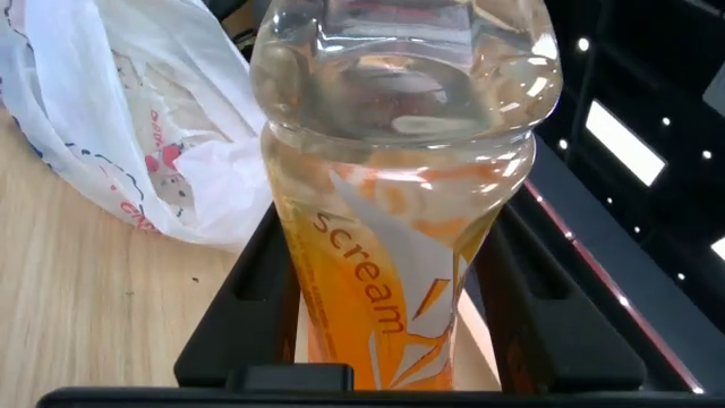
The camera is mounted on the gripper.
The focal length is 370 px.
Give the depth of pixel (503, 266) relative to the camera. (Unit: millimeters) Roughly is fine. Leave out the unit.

89

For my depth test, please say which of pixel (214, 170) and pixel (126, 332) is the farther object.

pixel (214, 170)

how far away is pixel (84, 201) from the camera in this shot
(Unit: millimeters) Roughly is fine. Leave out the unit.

234

